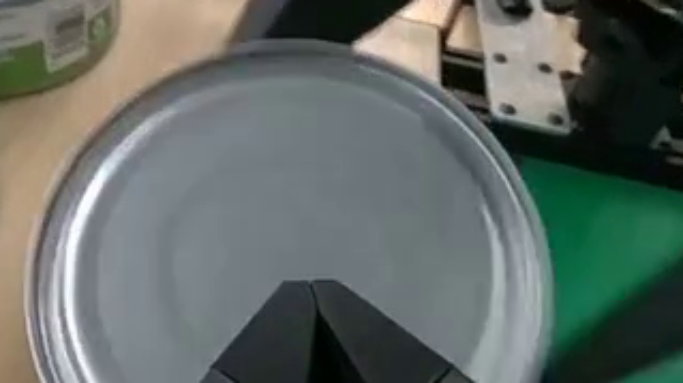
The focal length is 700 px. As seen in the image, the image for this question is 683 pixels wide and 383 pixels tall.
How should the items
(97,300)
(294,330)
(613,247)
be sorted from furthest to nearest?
(613,247) → (97,300) → (294,330)

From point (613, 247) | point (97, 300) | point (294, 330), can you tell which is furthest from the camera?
point (613, 247)

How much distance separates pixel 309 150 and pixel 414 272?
0.029m

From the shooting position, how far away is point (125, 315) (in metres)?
0.118

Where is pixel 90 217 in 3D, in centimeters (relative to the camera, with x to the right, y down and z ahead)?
(-4.6, 0.5, 12.3)

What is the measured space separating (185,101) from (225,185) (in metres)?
0.018

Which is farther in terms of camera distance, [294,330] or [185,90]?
[185,90]

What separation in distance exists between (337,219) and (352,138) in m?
0.016

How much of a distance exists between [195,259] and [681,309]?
0.249 ft

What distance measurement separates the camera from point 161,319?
0.119m

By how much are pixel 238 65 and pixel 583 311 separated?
0.276 meters

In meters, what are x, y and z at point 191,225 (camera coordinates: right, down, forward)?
(-0.028, 0.006, 0.126)

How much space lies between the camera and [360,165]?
0.423 ft

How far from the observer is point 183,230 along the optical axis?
12.5cm

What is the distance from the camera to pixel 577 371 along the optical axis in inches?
3.64

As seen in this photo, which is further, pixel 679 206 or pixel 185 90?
pixel 679 206

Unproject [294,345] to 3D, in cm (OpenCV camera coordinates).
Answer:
(-0.6, 1.8, 8.0)

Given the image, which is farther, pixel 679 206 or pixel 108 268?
pixel 679 206

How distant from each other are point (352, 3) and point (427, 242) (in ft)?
0.208

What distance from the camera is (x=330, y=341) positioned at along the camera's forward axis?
8.5cm

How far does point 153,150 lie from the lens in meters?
0.127

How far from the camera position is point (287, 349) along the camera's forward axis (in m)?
0.078

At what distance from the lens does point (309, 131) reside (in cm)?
13.0
